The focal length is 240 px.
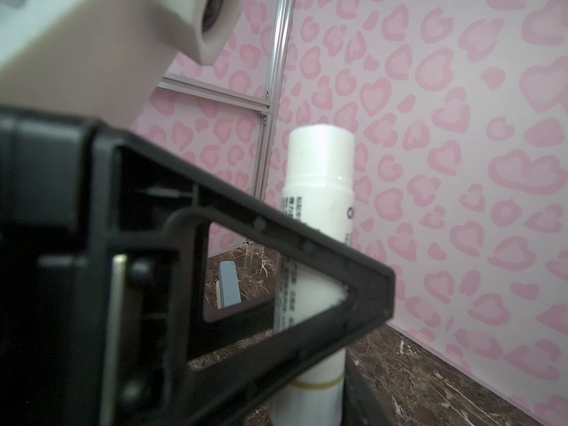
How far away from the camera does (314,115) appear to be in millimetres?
653

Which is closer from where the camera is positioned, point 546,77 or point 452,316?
point 546,77

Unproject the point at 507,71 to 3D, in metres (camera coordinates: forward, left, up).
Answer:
(0.402, -0.388, 0.230)

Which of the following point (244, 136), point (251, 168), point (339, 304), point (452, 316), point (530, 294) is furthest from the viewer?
point (251, 168)

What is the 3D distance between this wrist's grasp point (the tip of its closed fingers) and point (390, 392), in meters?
0.420

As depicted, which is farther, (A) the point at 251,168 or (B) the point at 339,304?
(A) the point at 251,168

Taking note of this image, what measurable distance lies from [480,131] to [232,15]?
0.520 m

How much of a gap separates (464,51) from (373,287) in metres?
0.567

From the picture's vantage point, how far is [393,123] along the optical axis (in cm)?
52.7

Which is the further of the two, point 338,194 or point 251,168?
point 251,168

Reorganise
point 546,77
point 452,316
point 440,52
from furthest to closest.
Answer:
point 452,316 → point 440,52 → point 546,77

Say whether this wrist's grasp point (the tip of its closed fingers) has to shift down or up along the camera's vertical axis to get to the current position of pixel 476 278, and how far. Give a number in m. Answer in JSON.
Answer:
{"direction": "down", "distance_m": 0.070}

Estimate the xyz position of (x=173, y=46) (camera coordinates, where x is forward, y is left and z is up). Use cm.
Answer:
(8.3, 3.8, 5.4)

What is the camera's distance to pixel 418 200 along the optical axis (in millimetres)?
510

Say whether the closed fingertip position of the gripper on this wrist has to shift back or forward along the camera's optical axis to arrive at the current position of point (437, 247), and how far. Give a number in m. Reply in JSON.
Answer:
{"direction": "forward", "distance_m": 0.402}

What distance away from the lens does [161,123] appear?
21.22 inches

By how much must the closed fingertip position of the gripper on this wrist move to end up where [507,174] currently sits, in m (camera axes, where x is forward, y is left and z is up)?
(0.321, -0.398, 0.116)

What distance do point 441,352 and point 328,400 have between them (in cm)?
58.9

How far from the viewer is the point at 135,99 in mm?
88

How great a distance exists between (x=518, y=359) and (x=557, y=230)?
0.234 meters

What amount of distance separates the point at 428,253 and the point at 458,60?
1.177 ft

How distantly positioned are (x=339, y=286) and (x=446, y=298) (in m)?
0.558

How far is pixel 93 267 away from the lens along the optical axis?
4.1 cm

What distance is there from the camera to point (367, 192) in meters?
0.580

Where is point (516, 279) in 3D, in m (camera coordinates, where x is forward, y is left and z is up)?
(0.420, -0.424, -0.113)

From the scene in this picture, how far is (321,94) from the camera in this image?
0.630 metres

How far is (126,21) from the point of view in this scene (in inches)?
2.59
